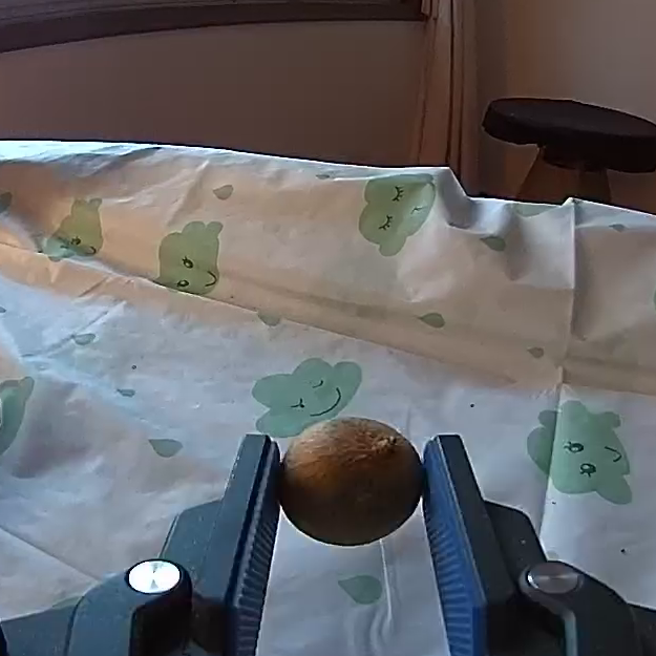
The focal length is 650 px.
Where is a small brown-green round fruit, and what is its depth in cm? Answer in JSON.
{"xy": [352, 474], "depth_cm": 11.0}
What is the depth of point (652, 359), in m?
0.292
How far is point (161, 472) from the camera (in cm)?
23.4
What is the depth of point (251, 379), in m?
0.298
